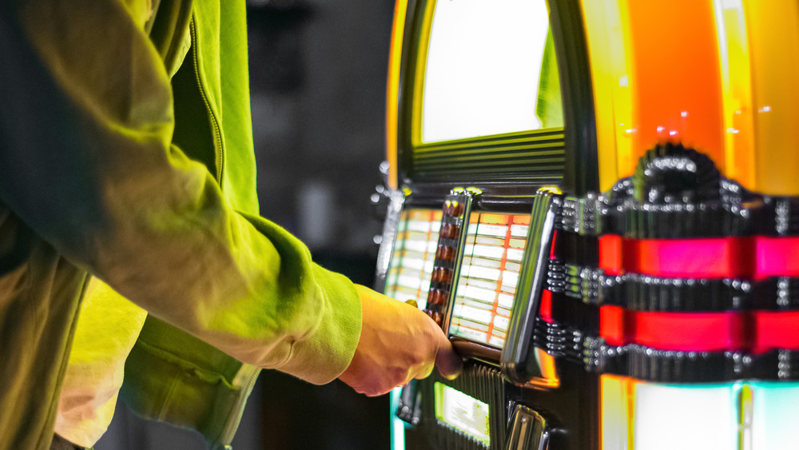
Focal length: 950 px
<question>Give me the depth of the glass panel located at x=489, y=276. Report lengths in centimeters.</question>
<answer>About 106.4cm.</answer>
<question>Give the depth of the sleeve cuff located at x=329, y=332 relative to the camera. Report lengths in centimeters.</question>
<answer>The camera is 86.5cm from the sleeve cuff located at x=329, y=332.</answer>
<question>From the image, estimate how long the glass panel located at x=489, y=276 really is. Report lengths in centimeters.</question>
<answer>I make the glass panel located at x=489, y=276 about 14.4cm.</answer>
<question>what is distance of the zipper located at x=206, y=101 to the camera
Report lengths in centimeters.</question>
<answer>Around 94.3cm.</answer>
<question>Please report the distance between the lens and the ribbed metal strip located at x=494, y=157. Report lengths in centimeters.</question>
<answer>I'd estimate 108.4cm.</answer>
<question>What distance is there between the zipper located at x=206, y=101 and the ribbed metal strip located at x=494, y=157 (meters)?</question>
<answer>Around 0.334m.</answer>
